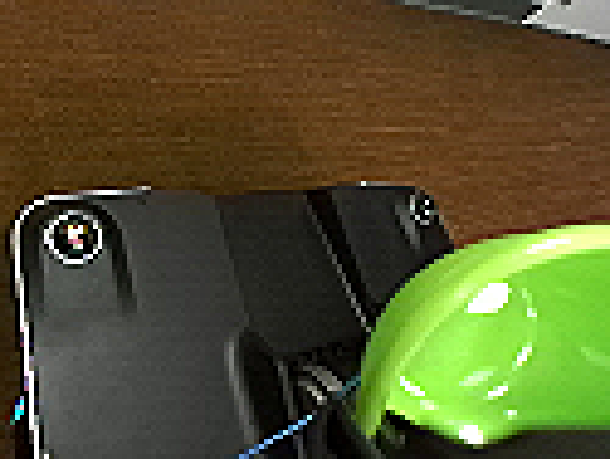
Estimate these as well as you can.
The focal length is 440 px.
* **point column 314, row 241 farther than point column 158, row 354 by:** 9.0 inches.
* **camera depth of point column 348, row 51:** 39.9 inches.
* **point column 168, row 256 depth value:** 19.4 inches.
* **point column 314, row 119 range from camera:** 34.8 inches.
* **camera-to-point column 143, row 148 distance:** 29.0 inches.
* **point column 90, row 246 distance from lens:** 17.6 inches.
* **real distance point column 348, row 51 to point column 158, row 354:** 32.2 inches.
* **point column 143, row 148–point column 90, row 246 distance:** 13.1 inches.
